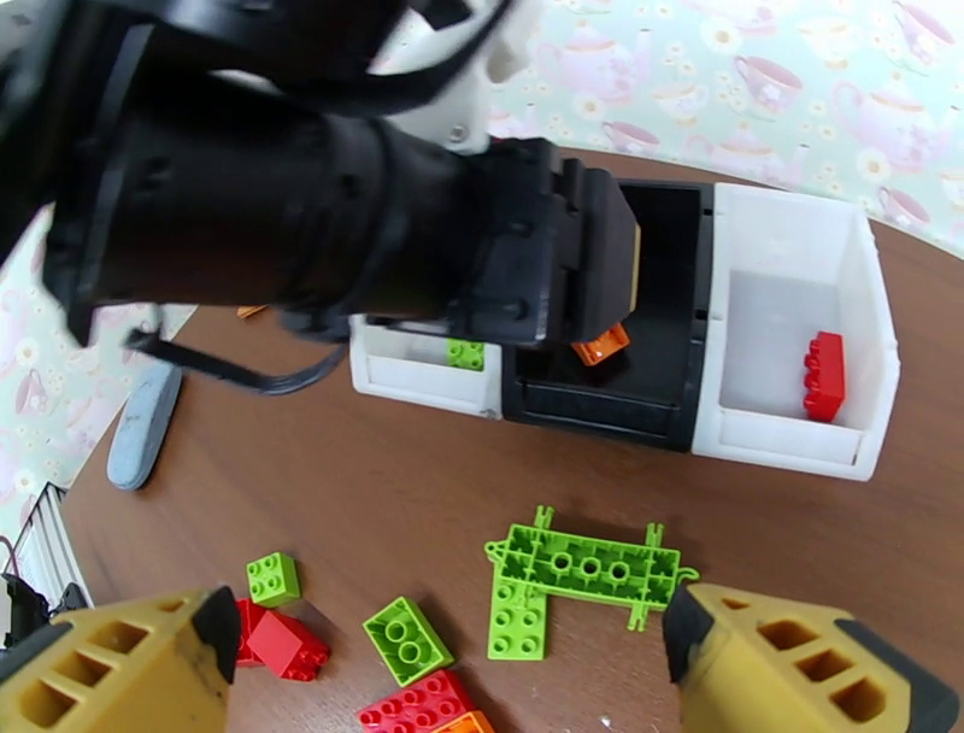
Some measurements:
Measured from the gripper's fingertips, the closer of the green four-stud brick at (407,639) and the red block at (286,645) is the green four-stud brick.
To be in the horizontal centre of the wrist-camera image, the small green cube at (275,578) would need to be nudged to the right.
